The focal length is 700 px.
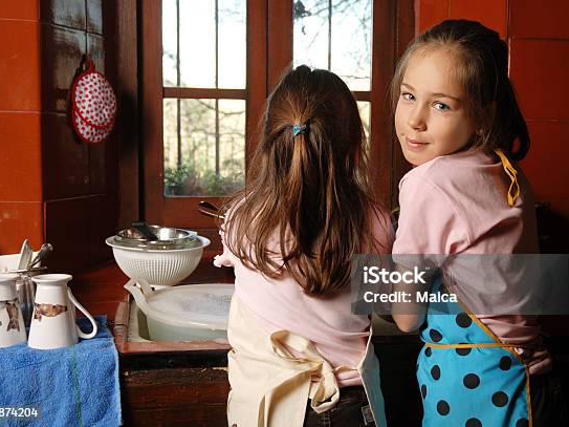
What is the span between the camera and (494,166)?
0.97 m

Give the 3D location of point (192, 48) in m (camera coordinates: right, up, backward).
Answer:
(-0.27, 0.47, -2.02)

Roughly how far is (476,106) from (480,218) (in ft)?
0.53

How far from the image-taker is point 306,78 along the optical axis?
1.05 meters

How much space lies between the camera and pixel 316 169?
1045 mm

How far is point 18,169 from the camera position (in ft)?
5.30

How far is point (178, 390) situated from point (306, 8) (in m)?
1.25

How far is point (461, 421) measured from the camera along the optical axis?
3.11ft

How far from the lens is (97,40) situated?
1878 mm

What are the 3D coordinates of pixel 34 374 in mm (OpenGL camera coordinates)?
(-409, -262, -1151)

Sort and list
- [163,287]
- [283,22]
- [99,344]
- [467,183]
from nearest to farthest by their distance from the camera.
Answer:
[467,183], [99,344], [163,287], [283,22]

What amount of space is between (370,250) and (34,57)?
97cm

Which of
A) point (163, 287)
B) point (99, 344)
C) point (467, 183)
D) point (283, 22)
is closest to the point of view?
point (467, 183)

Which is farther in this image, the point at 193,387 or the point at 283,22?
the point at 283,22

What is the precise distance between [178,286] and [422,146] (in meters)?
0.72

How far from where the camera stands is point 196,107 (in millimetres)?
2044

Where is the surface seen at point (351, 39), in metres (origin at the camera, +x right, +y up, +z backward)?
(0.20, 0.52, -2.07)

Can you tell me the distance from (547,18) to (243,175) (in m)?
0.94

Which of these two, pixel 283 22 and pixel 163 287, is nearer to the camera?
pixel 163 287

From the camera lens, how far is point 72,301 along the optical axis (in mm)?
1204

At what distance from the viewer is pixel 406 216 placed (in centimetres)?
96

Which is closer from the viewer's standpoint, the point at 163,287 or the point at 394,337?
the point at 394,337
